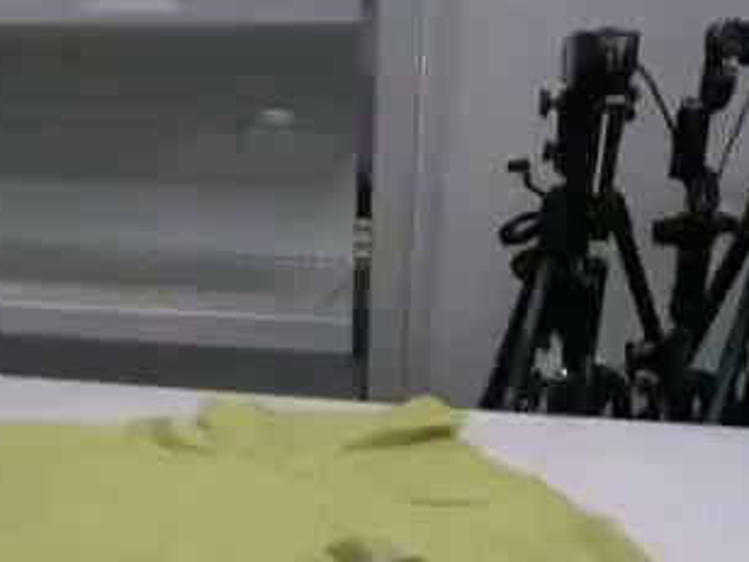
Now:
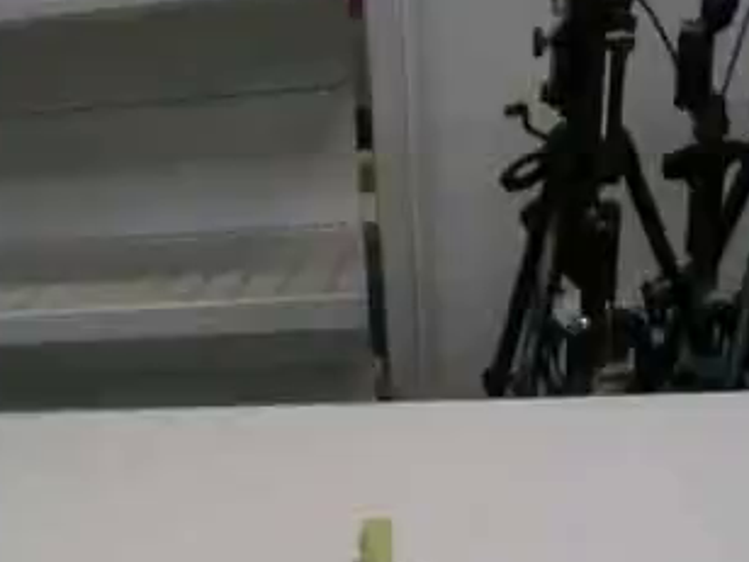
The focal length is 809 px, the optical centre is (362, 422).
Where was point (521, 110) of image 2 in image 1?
[523, 167]
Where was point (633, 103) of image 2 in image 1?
[627, 169]
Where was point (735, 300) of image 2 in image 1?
[715, 371]
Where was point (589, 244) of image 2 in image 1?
[575, 297]
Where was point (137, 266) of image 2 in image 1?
[137, 275]
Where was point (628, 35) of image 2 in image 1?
[627, 102]
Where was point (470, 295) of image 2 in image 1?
[461, 343]
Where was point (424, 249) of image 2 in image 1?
[420, 293]
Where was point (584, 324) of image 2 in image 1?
[565, 376]
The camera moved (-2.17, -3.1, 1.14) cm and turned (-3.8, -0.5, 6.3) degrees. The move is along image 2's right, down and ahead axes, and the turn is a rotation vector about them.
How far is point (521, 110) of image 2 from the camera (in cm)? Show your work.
Same point in image 1: (523, 167)
Lens distortion: small
Without the rotation = (523, 167) rotated by (3.8, 0.5, -6.3) degrees = (502, 89)
Disparity in y = 89 - 110 = -21 px
Pixels from centre = 89 - 422 = -333 px
Depth = (focal length * move down - pixels from centre * move ahead) / disparity = (809 * (-3.1) - (-333) * 1.14) / (-21) = (-2507.9 - (-379.62)) / (-21) = -2128.28 / (-21) = 101.3 cm
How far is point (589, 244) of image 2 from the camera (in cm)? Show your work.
Same point in image 1: (575, 297)
Lens distortion: small
Without the rotation = (575, 297) rotated by (3.8, 0.5, -6.3) degrees = (567, 218)
Disparity in y = 218 - 244 = -26 px
Pixels from centre = 218 - 422 = -204 px
Depth = (focal length * move down - pixels from centre * move ahead) / disparity = (809 * (-3.1) - (-204) * 1.14) / (-26) = (-2507.9 - (-232.56)) / (-26) = -2275.34 / (-26) = 87.5 cm
